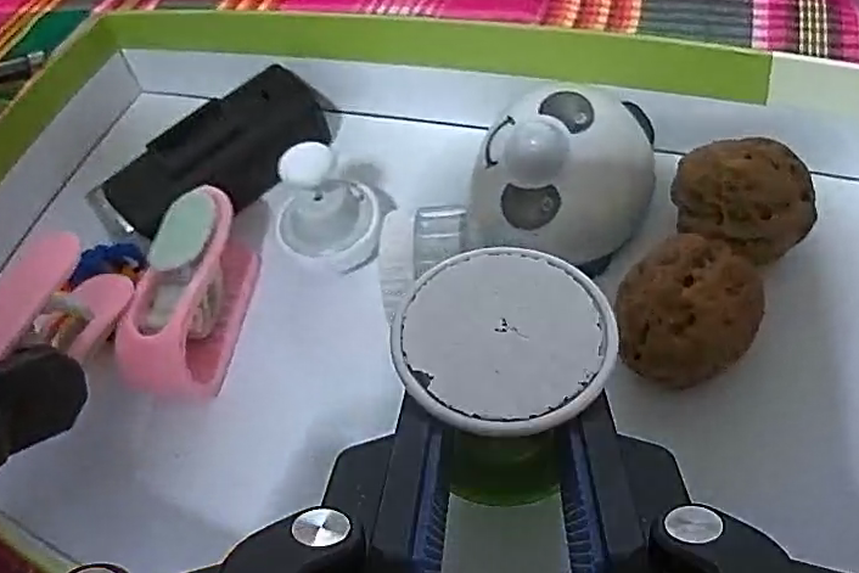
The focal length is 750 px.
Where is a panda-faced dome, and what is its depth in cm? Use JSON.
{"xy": [562, 170], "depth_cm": 16.0}
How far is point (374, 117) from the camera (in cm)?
20.8
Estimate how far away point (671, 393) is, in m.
0.142
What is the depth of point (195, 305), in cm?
15.1
